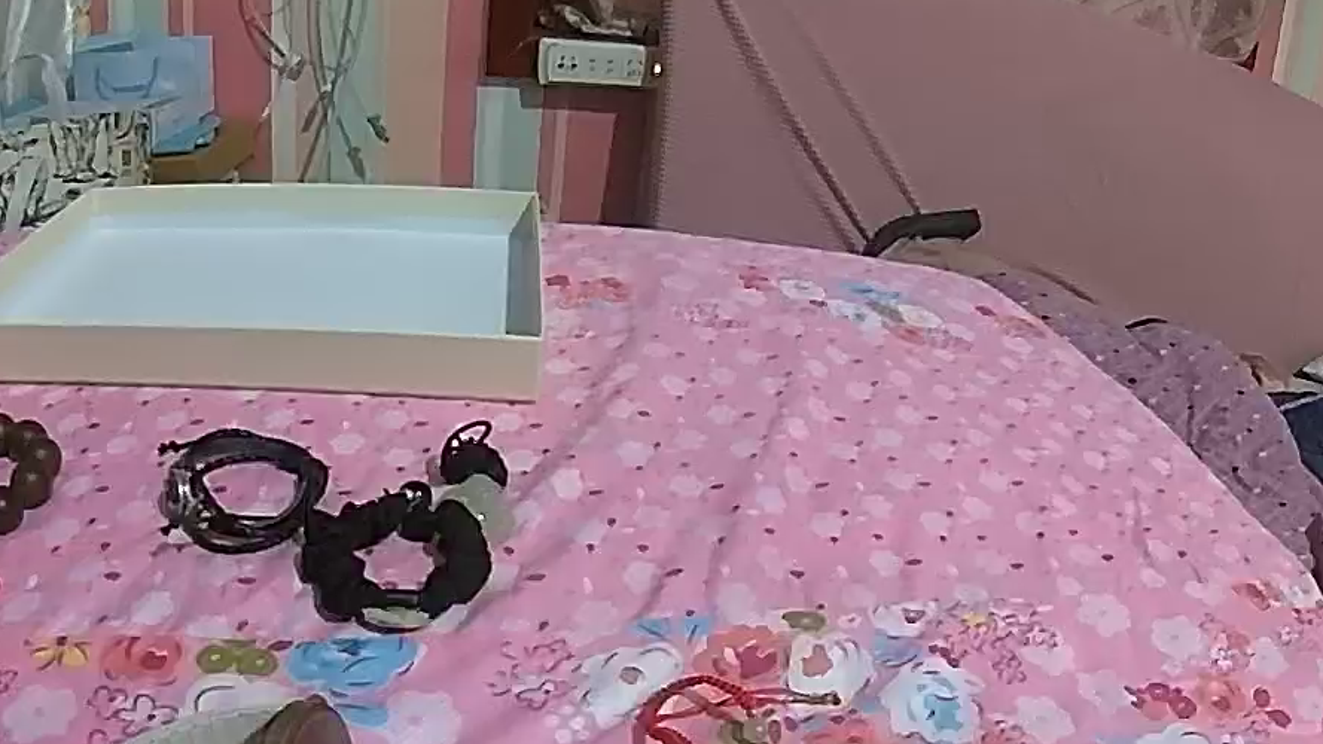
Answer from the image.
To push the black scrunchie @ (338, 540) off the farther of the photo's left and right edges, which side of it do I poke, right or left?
left
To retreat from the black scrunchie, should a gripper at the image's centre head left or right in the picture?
right
